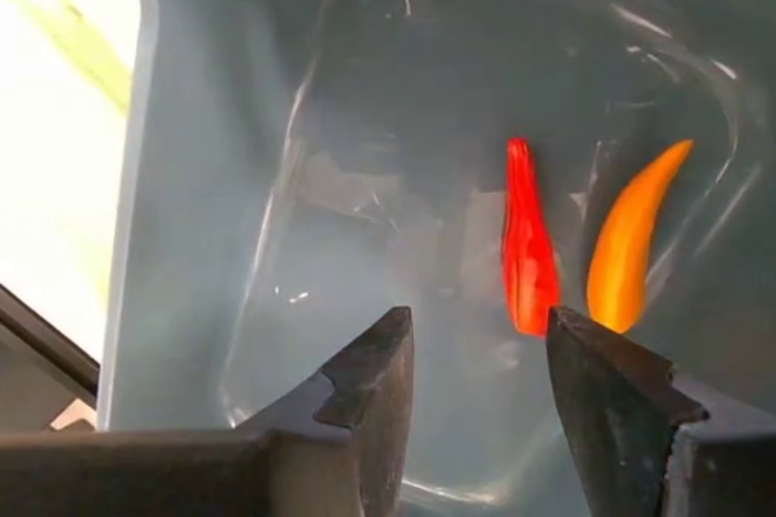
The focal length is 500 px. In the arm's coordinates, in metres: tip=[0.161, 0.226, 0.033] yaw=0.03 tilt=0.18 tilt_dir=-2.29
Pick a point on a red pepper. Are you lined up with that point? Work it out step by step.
Red pepper: at (525, 257)
Spot straight below the gripper: (493, 250)
Error right in the image: about 0.009 m
Error up in the image: about 0.004 m
Image right, in the arm's axes = (cos(yaw), sin(yaw)) = (cos(0.03), sin(0.03)) = (1.000, 0.030)
Image up, in the arm's axes = (-sin(yaw), cos(yaw)) = (-0.030, 1.000)
Move = error right * image right + error up * image up = 0.009 * (1.000, 0.030) + 0.004 * (-0.030, 1.000) = (0.009, 0.004) m
Target = tip + move = (0.161, 0.226) + (0.009, 0.004) = (0.170, 0.230) m
Length of the move = sqrt(0.009^2 + 0.004^2) = 0.010 m
Lined up (within 0.02 m)? 0.010 < 0.02, so yes
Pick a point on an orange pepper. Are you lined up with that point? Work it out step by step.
Orange pepper: at (631, 233)
Spot straight below the gripper: (493, 250)
Error right in the image: about 0.035 m
Error up in the image: about 0.010 m
Image right, in the arm's axes = (cos(yaw), sin(yaw)) = (cos(0.03), sin(0.03)) = (1.000, 0.030)
Image up, in the arm's axes = (-sin(yaw), cos(yaw)) = (-0.030, 1.000)
Move = error right * image right + error up * image up = 0.035 * (1.000, 0.030) + 0.010 * (-0.030, 1.000) = (0.035, 0.011) m
Target = tip + move = (0.161, 0.226) + (0.035, 0.011) = (0.196, 0.237) m
Length of the move = sqrt(0.035^2 + 0.011^2) = 0.037 m
Lined up (within 0.02 m)? 0.037 >= 0.02, so no
